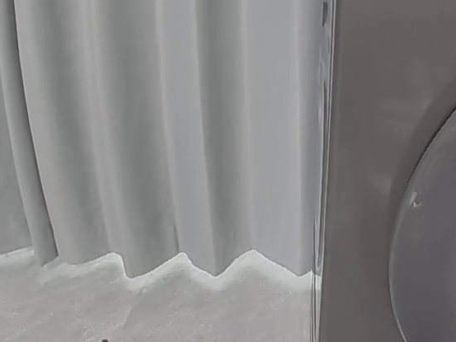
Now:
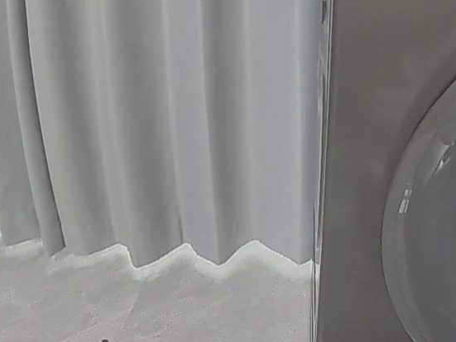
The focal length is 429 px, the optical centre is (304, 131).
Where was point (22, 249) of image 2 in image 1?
[14, 258]
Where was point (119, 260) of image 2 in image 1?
[112, 270]
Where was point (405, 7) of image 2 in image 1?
[416, 11]
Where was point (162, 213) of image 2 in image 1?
[156, 221]
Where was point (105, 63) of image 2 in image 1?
[96, 67]
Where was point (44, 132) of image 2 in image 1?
[35, 138]
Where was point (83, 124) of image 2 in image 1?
[75, 130]
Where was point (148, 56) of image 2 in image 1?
[142, 60]
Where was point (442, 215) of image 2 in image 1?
[455, 239]
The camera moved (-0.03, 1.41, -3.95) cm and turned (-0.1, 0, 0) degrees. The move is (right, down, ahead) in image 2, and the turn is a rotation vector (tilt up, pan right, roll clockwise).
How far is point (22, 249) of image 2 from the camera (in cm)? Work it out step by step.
In image 1: (14, 258)
Lens distortion: too large to triangulate
Estimated depth ~ 105.8 cm
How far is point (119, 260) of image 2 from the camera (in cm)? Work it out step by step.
In image 1: (112, 270)
Lens distortion: too large to triangulate
Estimated depth ~ 106.0 cm
